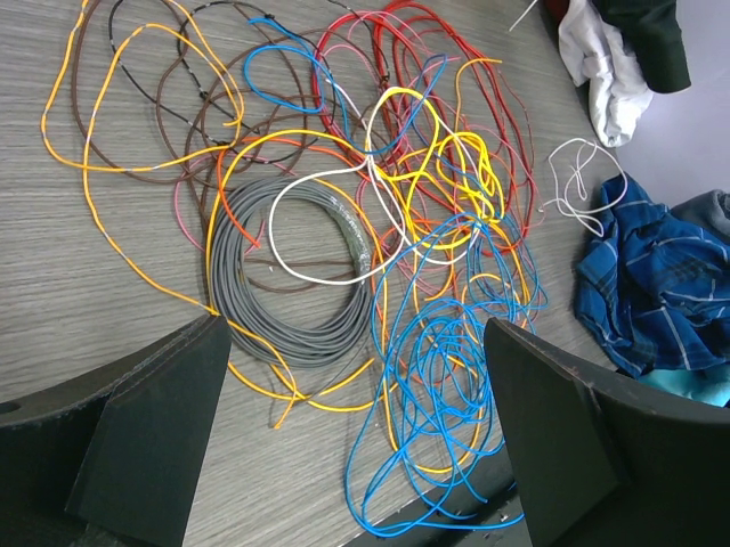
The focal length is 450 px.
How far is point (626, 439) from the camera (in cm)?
7.1
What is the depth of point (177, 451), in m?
0.11
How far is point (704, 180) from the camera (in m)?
0.62
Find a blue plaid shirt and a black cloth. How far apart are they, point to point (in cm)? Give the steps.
Blue plaid shirt: at (653, 301), depth ~ 49.6 cm
Black cloth: at (647, 23), depth ~ 52.0 cm
Difference in the image plane ~ 32.5 cm
Depth difference = 52.0 - 49.6 = 2.4 cm
Distance = sqrt(difference in the image plane**2 + depth difference**2) = sqrt(32.5**2 + 2.4**2) = 32.6 cm
